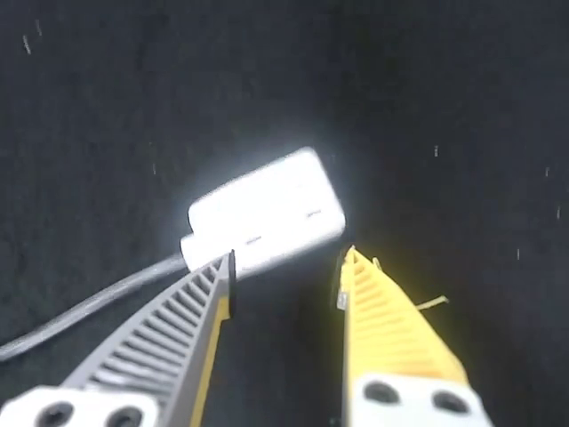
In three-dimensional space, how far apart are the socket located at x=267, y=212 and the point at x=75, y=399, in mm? 94 mm
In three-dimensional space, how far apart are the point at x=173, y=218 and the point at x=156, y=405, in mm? 101 mm
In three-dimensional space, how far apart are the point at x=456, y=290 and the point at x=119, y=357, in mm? 122 mm
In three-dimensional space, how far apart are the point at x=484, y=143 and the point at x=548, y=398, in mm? 98 mm
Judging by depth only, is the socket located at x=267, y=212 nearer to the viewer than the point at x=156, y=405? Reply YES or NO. NO
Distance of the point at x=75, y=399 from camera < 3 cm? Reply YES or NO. NO
